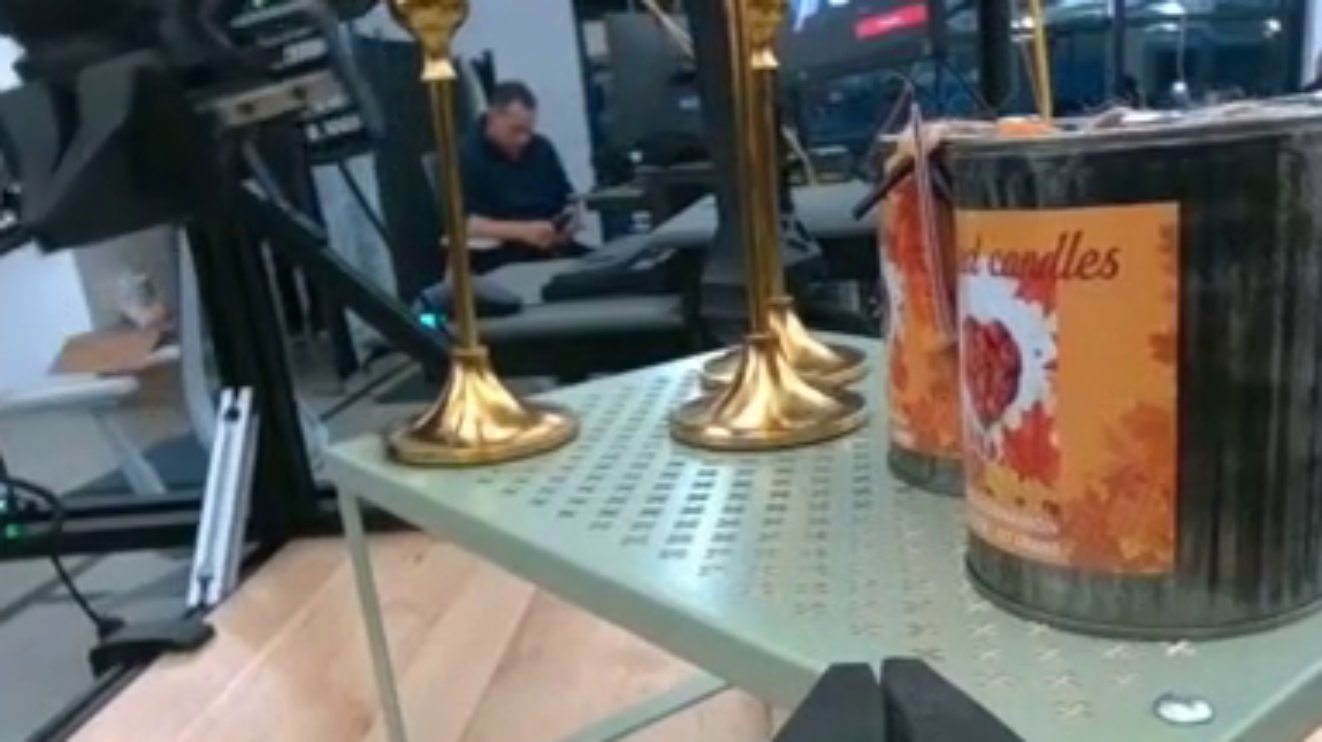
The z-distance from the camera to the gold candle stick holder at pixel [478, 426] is 36.3 cm.
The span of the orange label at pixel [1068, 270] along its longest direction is 5.7 cm.
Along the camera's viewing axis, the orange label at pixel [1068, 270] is 17.1 cm out.
